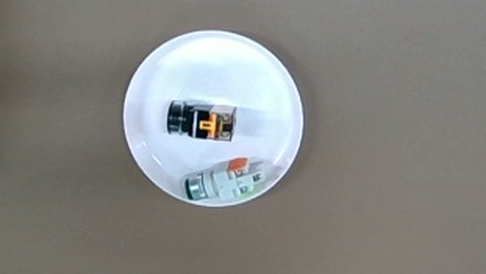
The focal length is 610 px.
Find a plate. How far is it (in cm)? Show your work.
Location: (210, 68)
Opposite edges: (124, 118), (302, 118)
Apparent span = 302 − 124 = 178 px
Physical span ≈ 18.4 cm
Depth = focal length × physical span ÷ apparent span = 610 × 18.4 ÷ 178 = 63.1 cm
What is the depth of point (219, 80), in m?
0.62
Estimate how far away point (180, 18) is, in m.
0.62
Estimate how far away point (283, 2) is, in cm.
61.3
